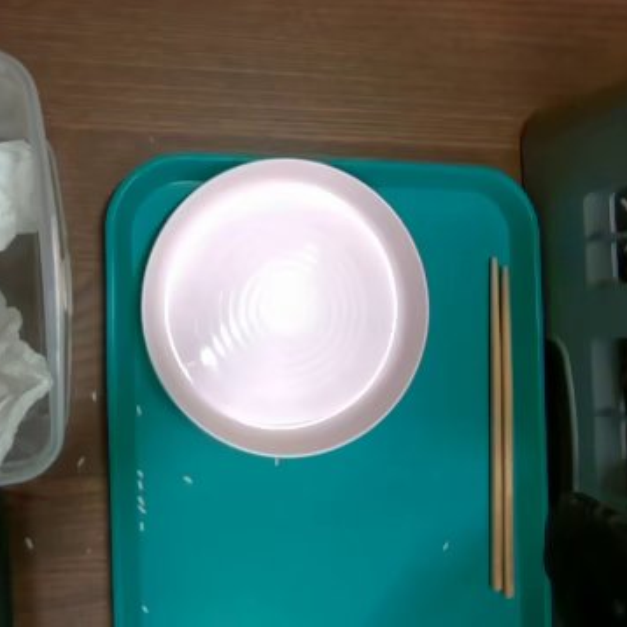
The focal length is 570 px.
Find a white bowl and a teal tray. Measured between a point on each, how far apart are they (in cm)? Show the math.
White bowl: pixel (284, 282), depth ≈ 37.6 cm
Teal tray: pixel (335, 538), depth ≈ 38.3 cm
Difference across the image ≈ 17.5 cm
Depth difference = 38.3 − 37.6 = 0.7 cm
Distance = √(difference across the image² + depth difference²) = √(17.5² + 0.7²) = 17.5 cm
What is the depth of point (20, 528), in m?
0.336
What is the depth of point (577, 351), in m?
0.393
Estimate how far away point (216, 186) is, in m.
0.353
